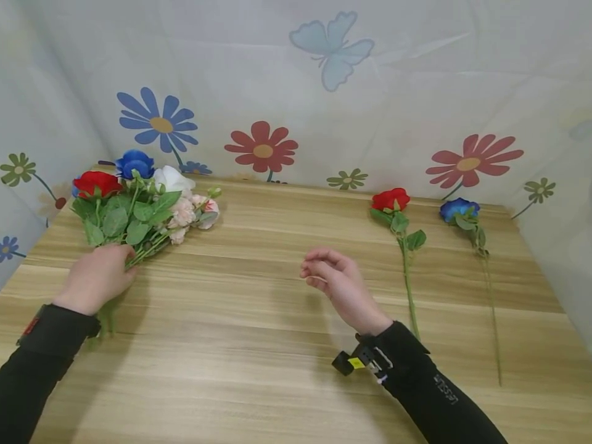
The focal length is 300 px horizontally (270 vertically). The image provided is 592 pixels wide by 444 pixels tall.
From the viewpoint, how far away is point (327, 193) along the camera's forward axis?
722 millimetres

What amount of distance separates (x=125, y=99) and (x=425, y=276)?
68.1cm

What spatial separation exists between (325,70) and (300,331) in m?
0.47

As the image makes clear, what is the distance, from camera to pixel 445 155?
0.63m

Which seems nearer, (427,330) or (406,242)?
(427,330)

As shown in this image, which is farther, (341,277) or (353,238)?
(353,238)

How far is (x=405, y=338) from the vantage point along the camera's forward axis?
0.37 metres

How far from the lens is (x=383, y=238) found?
0.65 m

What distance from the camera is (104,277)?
1.275 ft

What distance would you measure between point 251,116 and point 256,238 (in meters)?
0.26

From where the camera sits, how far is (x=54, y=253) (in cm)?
52.5

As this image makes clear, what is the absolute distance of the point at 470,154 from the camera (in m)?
0.62

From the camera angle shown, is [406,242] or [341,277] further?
[406,242]

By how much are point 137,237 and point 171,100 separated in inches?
11.11

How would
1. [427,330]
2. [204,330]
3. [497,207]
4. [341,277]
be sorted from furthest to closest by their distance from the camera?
[497,207], [427,330], [204,330], [341,277]

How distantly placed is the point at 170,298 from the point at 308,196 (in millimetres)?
380

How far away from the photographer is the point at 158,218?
52.1cm

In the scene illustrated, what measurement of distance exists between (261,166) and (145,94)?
0.27 m

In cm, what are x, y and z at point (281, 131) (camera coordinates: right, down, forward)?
(-2.8, -19.6, 59.1)

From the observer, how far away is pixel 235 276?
0.55 meters

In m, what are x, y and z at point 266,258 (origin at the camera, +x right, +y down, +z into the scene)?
(-0.058, 0.079, 0.589)

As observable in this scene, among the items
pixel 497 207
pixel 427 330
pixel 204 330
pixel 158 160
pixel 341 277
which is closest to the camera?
pixel 341 277

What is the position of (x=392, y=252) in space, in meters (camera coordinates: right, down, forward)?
(0.194, 0.070, 0.628)
